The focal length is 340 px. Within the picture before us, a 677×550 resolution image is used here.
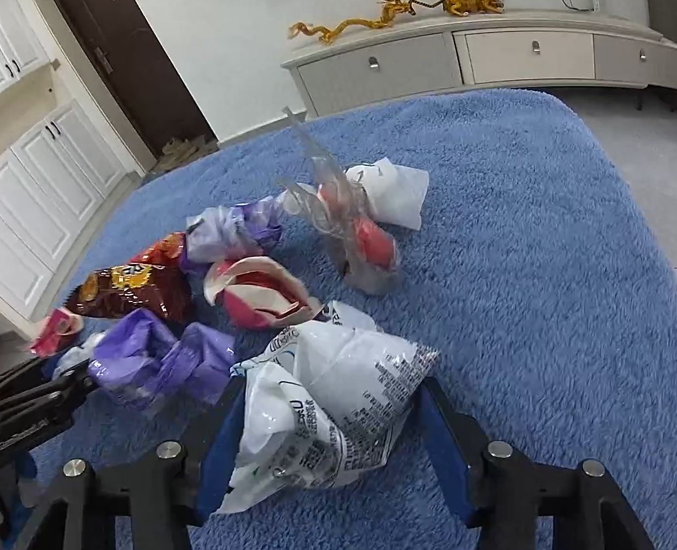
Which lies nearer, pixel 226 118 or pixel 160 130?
pixel 226 118

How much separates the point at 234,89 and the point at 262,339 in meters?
1.655

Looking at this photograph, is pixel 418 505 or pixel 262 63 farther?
pixel 262 63

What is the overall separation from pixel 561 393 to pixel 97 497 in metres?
0.148

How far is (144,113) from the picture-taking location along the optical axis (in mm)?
2020

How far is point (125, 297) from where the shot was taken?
0.177 meters

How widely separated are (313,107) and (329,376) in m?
1.315

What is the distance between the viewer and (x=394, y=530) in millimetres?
90

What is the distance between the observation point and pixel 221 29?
1183 millimetres

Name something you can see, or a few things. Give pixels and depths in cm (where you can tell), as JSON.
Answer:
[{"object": "red-and-white wrapper", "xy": [262, 294], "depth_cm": 15.2}, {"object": "clear plastic bag", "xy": [355, 228]}, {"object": "purple wrapper", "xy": [157, 355], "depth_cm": 13.6}, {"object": "white printed bag", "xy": [333, 399], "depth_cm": 9.8}]

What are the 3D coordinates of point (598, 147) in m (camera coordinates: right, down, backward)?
(0.183, -0.094, -0.175)

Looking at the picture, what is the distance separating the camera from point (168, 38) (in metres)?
1.193

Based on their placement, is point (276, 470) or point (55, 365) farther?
point (55, 365)

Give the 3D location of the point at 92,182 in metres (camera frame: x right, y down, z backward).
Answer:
(-1.753, -0.699, -1.907)

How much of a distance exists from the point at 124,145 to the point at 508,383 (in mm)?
2742

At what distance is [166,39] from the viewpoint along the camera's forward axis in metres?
1.195

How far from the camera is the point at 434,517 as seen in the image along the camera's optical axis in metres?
0.089

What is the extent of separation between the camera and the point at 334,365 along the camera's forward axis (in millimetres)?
100
